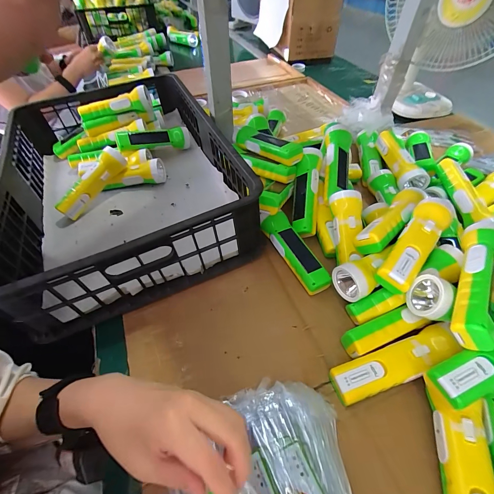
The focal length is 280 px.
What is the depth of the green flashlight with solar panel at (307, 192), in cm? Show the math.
Opposite edges: (310, 147), (302, 237)
True span ≈ 16.9 cm
Apparent span = √((310 − 302)² + (237 − 147)²) = 90 px
Depth = focal length × true span ÷ apparent span = 280 × 16.9 ÷ 90 = 52.6 cm
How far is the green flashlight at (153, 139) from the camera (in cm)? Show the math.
Opposite edges: (115, 140), (190, 138)
True span ≈ 18.4 cm
Apparent span = √((190 − 115)² + (140 − 138)²) = 75 px
Depth = focal length × true span ÷ apparent span = 280 × 18.4 ÷ 75 = 68.7 cm
